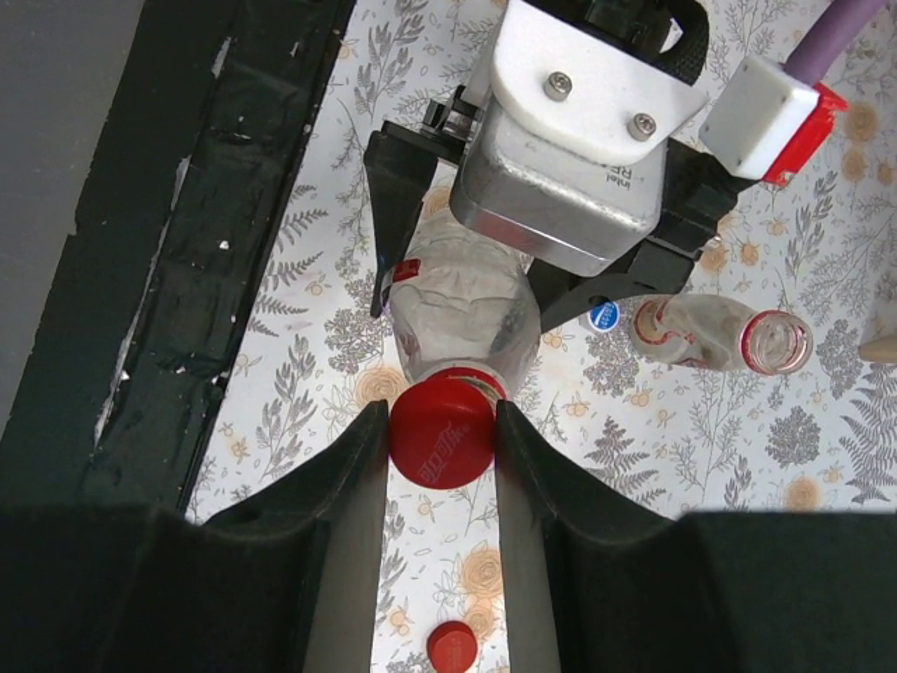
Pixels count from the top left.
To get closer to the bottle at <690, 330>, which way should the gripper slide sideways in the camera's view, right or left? right
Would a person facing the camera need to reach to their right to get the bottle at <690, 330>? no
